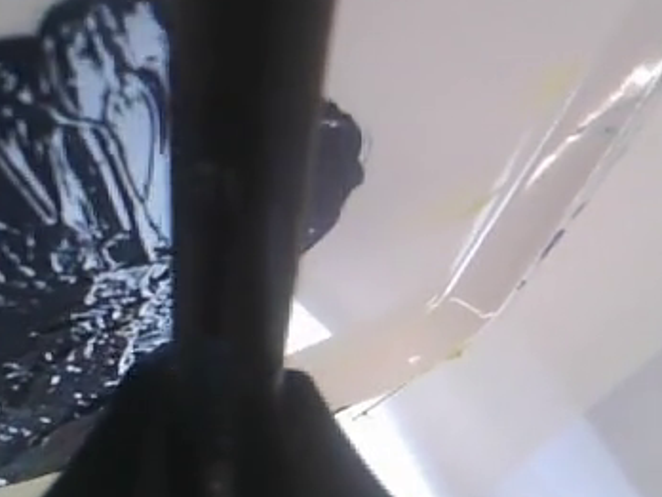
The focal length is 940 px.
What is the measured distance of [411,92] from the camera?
0.501 ft

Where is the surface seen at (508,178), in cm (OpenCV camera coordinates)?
(3.7, -1.5, 20.0)

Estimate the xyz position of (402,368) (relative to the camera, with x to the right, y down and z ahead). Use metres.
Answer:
(0.019, 0.033, 0.260)

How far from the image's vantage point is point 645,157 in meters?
0.24

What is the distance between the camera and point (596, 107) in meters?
0.20

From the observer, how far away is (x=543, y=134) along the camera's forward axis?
7.56 inches

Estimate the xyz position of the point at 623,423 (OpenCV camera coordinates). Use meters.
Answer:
(0.160, 0.097, 0.544)

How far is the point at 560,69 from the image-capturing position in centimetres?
17.5

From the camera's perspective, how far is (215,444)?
0.10 m

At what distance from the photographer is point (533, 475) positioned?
526 millimetres

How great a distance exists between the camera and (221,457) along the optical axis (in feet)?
0.32

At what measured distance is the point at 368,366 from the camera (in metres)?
0.24
